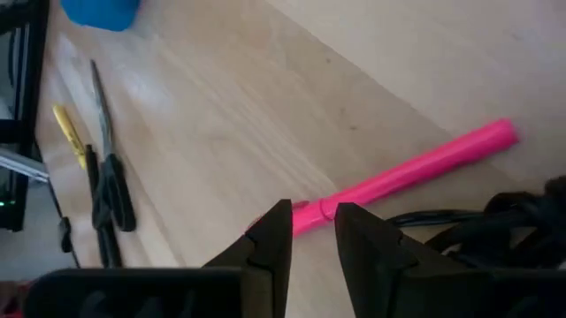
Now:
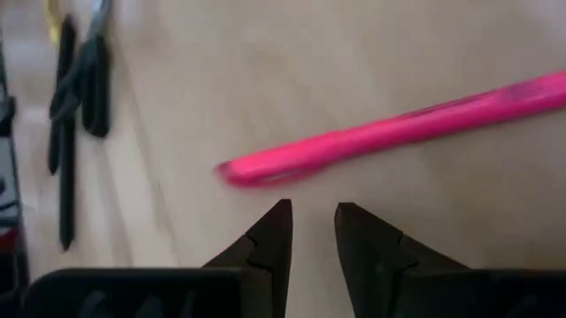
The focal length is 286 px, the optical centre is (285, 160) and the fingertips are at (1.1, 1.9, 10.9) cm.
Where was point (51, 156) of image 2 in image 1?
[102, 254]
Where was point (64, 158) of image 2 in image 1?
[112, 254]
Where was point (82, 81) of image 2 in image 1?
[108, 191]
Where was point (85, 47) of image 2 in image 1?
[104, 164]
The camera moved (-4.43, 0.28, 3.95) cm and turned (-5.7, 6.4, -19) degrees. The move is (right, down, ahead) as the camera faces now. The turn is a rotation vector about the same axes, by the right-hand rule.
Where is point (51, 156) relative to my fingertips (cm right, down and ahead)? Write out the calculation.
Same point in image 1: (102, 254)
Lens distortion: small, but the shift is too small to rely on once the turn is undone
Estimated depth ≈ 25.0 cm
Right of the camera ≈ -20.7 cm
Down from the camera ≈ -0.3 cm
Offset = (right, down, depth) - fingertips = (-20.7, -0.3, 25.0) - (1.1, 1.9, 10.9) = (-21.8, -2.2, 14.1) cm
Would the fingertips close on that exact spot? no
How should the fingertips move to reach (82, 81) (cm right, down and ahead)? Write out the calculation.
Same point in image 1: (108, 191)
Lens distortion: small
Without the rotation = (108, 191) rotated by (5.7, -6.4, 19) degrees = (64, 94)
Parallax in x = 64 - 82 = -18 px
Pixels from centre = 64 - 285 = -221 px
Depth = (focal length * move right - pixels from centre * move ahead) / parallax = (286 * (-4.43) - (-221) * 3.95) / (-18) = (-1266.98 - (-872.95)) / (-18) = -394.03 / (-18) = 21.9 cm
Right of the camera ≈ -15.8 cm
Down from the camera ≈ -6.1 cm
Offset = (right, down, depth) - fingertips = (-15.8, -6.1, 21.9) - (1.1, 1.9, 10.9) = (-16.9, -8.0, 11.0) cm
Would the fingertips close on that exact spot? no
